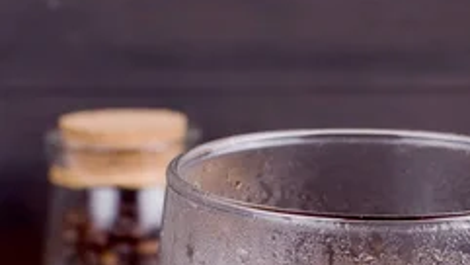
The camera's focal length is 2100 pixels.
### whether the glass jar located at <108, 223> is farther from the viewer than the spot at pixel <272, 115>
No.

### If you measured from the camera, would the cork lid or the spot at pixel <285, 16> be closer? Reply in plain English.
The closer one is the cork lid.

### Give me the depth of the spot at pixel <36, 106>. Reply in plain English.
I'd say 781 mm.

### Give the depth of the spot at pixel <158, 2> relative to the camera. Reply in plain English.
About 769 mm.

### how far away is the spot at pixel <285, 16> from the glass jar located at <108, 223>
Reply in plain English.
They're about 153 mm apart.

